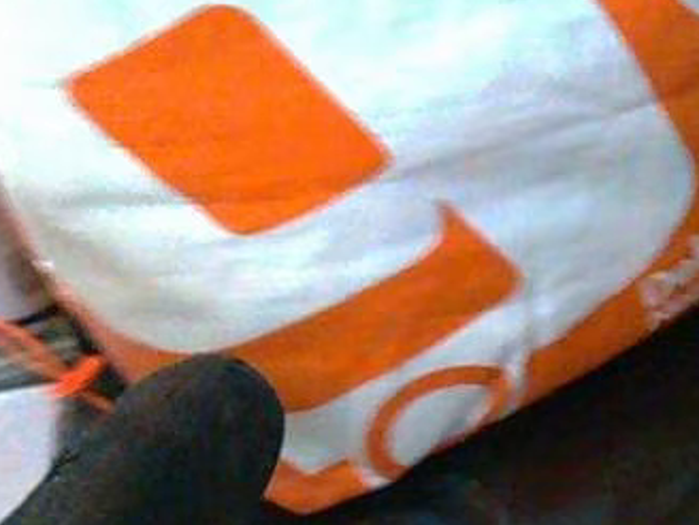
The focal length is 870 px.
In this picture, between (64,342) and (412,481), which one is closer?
(412,481)

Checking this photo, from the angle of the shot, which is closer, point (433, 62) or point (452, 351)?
point (433, 62)

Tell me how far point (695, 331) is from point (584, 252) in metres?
0.12

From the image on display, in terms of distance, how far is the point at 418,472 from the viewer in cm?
32.2

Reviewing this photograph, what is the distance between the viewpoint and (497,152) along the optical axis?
0.798 feet

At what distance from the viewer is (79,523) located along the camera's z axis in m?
0.07

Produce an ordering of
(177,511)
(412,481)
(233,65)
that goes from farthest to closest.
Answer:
(412,481), (233,65), (177,511)

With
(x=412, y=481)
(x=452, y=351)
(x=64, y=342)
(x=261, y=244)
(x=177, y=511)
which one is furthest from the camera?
(x=64, y=342)

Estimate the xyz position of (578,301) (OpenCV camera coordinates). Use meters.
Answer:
(0.079, 0.014, 0.289)

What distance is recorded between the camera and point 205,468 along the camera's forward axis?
0.08 m

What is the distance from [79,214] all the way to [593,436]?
0.662 ft

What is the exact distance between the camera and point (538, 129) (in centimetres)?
24.3

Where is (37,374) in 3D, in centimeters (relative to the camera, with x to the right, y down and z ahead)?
(-12.8, 4.8, 37.8)

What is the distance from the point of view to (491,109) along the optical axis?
235 millimetres

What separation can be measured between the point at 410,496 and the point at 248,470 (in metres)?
0.23

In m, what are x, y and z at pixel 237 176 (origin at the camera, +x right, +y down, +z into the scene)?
(-0.028, -0.022, 0.233)

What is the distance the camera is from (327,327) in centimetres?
26.2

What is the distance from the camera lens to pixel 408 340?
0.27m

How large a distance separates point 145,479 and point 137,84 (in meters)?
0.16

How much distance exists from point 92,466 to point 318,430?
0.717ft

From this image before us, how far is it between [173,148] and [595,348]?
0.17 metres

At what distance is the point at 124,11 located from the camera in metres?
0.21

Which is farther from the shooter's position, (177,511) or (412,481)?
(412,481)
